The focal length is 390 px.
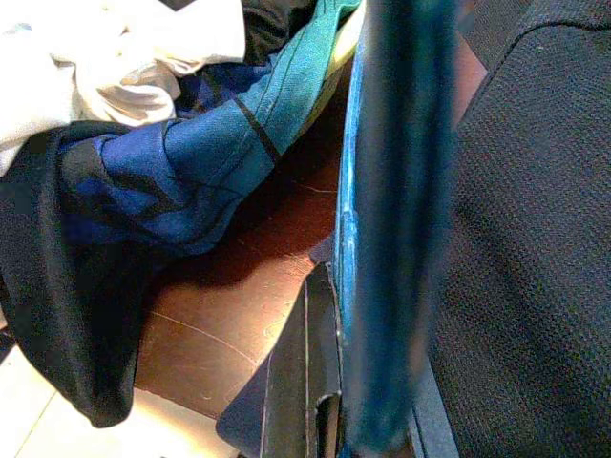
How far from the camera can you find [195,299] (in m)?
0.23

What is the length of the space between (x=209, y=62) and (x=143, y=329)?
161mm

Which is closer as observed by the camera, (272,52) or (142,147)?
(142,147)

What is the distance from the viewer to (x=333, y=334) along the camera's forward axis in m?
0.07

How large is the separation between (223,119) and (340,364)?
11.9 centimetres

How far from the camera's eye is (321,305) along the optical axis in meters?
0.08

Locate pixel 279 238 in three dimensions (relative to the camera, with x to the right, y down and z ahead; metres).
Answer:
(-0.015, 0.008, 0.234)

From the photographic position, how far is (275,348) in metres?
0.07

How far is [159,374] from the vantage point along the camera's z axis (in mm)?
220

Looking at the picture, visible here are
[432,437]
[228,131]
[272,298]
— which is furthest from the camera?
[272,298]

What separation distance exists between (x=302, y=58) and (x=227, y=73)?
0.271 feet

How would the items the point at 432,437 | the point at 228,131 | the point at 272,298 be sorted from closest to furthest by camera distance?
the point at 432,437 → the point at 228,131 → the point at 272,298

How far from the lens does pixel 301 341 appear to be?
0.07 m

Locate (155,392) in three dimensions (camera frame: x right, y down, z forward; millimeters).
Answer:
(-84, 94, 215)

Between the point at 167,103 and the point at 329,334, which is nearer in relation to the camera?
the point at 329,334

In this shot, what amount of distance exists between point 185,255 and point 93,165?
0.259ft

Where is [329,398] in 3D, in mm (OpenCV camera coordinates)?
(4, 29, 65)

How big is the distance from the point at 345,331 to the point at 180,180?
0.390 feet

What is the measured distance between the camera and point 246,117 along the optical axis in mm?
159

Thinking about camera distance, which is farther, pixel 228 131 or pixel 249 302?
pixel 249 302

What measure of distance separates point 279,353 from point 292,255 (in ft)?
0.51

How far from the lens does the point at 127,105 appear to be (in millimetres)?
208

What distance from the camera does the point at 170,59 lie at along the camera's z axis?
0.21 metres
